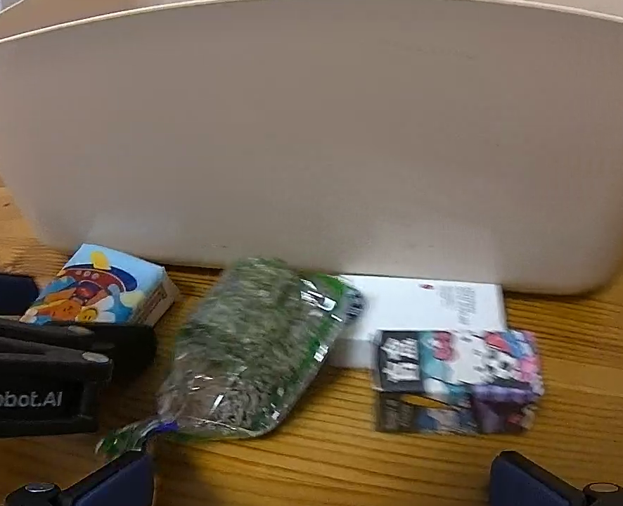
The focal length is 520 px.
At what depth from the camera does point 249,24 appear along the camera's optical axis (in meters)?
0.13

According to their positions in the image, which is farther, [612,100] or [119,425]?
[119,425]

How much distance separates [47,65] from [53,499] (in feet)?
0.43

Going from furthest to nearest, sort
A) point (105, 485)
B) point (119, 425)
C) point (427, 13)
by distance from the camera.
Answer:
point (119, 425) > point (427, 13) > point (105, 485)

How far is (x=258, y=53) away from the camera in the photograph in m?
0.13

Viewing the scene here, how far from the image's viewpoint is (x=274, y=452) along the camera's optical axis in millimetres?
156

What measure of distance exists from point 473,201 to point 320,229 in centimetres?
5.2

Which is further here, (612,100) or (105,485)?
(612,100)

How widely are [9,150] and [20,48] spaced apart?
0.181 ft

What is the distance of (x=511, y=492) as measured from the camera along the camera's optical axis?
0.11 meters

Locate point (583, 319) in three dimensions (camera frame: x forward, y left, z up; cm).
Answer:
(18.6, -10.7, -2.3)

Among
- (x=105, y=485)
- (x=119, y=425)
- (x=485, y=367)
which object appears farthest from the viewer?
(x=119, y=425)

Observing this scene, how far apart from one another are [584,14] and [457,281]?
0.347ft

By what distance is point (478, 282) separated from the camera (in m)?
0.18

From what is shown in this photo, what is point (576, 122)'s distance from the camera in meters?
0.13

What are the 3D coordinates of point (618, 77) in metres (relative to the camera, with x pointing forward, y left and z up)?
(0.119, -0.081, 0.050)

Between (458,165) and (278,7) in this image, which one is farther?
(458,165)

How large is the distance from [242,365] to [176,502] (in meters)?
0.05

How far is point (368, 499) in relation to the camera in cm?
14.2

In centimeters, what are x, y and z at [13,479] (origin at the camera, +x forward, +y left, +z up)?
(15.3, 10.9, -7.6)

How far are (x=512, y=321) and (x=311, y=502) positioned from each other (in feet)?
0.33

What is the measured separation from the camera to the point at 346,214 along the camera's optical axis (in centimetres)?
17.2

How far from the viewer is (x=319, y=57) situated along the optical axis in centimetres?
13.2
